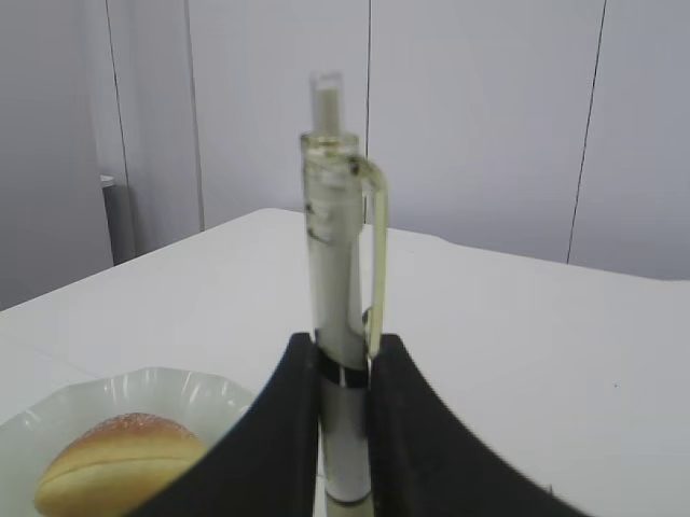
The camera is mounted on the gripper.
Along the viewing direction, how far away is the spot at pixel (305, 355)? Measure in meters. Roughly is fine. 0.10
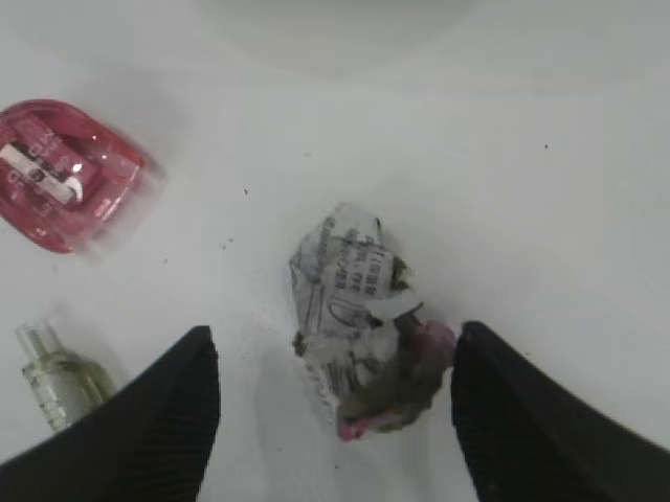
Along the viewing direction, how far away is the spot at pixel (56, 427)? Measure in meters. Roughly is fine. 0.14
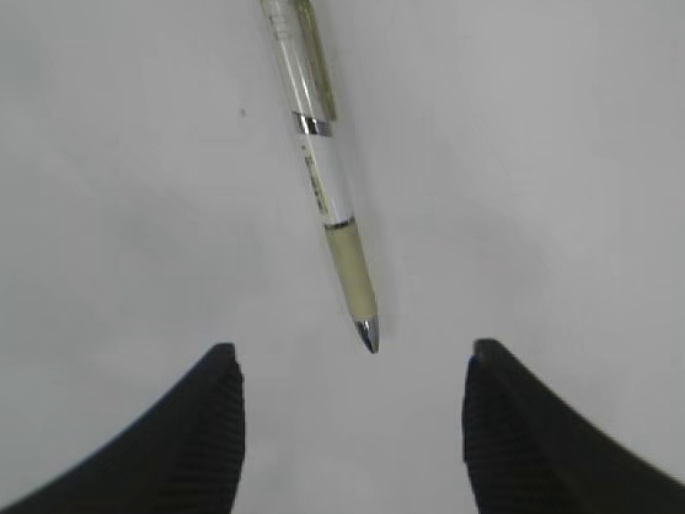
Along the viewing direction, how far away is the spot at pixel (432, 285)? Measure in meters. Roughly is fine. 0.24
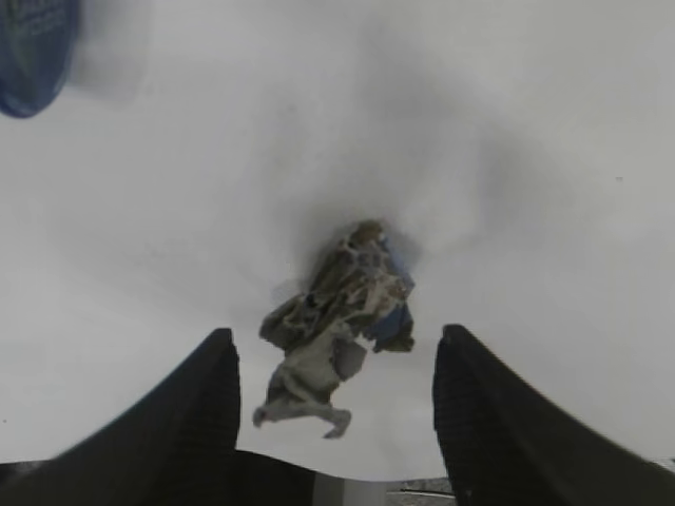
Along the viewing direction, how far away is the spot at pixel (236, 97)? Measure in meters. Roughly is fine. 0.12
